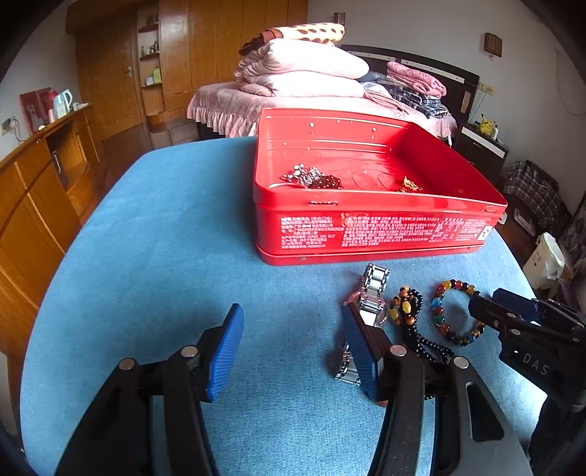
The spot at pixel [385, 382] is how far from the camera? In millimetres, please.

64 millimetres

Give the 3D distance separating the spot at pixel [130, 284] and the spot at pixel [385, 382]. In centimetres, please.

19.2 centimetres

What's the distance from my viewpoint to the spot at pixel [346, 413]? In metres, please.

0.102 metres

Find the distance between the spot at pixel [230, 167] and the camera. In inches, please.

11.1 inches

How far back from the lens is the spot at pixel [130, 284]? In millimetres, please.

153 millimetres

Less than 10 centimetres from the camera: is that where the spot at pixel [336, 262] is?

No

